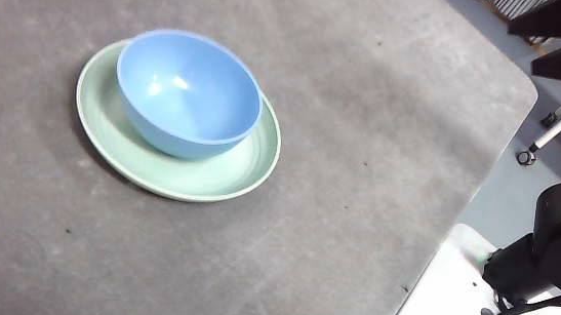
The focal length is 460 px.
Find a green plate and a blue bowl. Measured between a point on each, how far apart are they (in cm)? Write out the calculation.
Green plate: at (230, 174), depth ≈ 46.5 cm
Blue bowl: at (192, 97), depth ≈ 49.0 cm
Gap across the image ≈ 9.3 cm
Depth gap = 49.0 - 46.5 = 2.5 cm
Distance = √(gap across the image² + depth gap²) = √(9.3² + 2.5²) = 9.6 cm
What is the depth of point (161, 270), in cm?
38.8
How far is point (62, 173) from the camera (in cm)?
39.7
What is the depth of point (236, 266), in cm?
41.9
